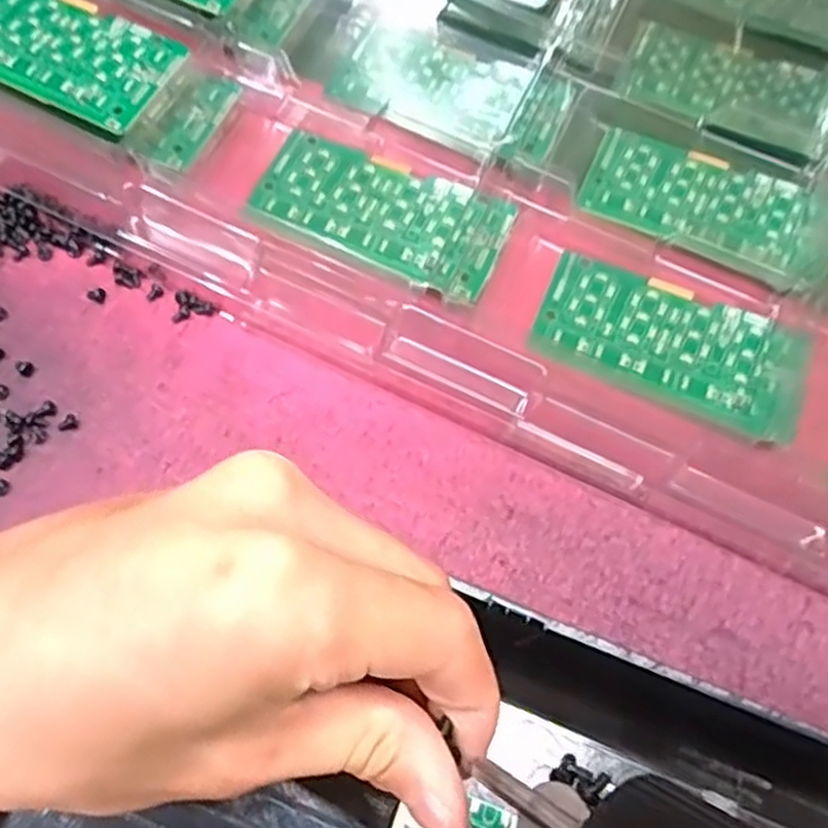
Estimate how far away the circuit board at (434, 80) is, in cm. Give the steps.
Opposite edges: (339, 35), (561, 121)
True span ~ 9.7 cm
Span in the image = sqrt((561 - 339)**2 + (121 - 35)**2) = 238 px
Focal length ~ 770 px
Depth = focal length * true span / span in the image = 770 * 9.7 / 238 = 31.4 cm
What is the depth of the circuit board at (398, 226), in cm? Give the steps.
Opposite edges: (273, 160), (497, 260)
True span ~ 9.2 cm
Span in the image = sqrt((497 - 273)**2 + (260 - 160)**2) = 245 px
Depth = focal length * true span / span in the image = 770 * 9.2 / 245 = 28.9 cm
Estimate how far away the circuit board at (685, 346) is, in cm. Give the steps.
Opposite edges: (546, 293), (802, 395)
True span ~ 10.0 cm
Span in the image = sqrt((802 - 546)**2 + (395 - 293)**2) = 276 px
Depth = focal length * true span / span in the image = 770 * 10.0 / 276 = 27.9 cm
